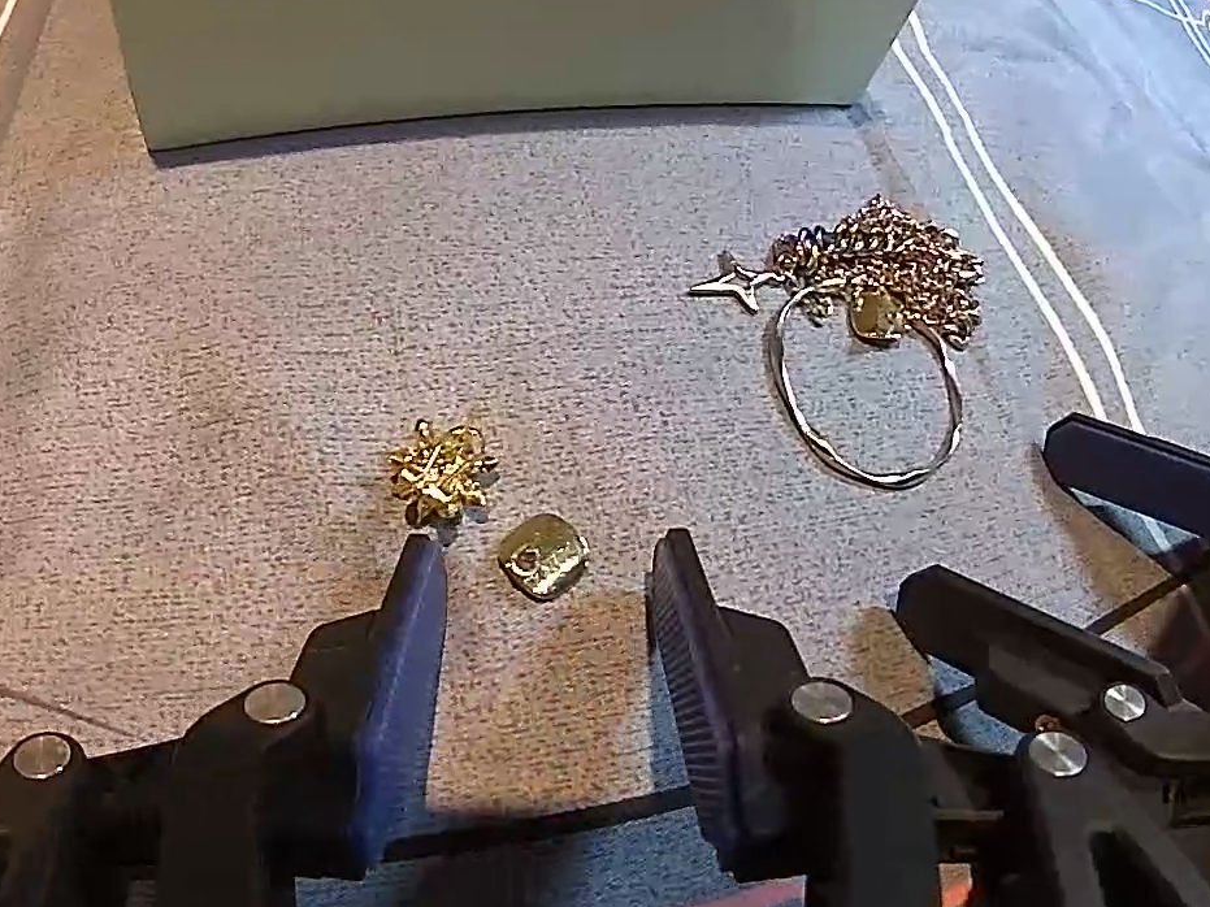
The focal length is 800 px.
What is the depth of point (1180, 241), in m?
0.219
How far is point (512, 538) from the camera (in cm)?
13.0
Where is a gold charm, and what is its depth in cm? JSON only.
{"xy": [545, 556], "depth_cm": 12.9}
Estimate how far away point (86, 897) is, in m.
0.052
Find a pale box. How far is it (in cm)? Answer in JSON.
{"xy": [499, 47], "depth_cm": 16.8}
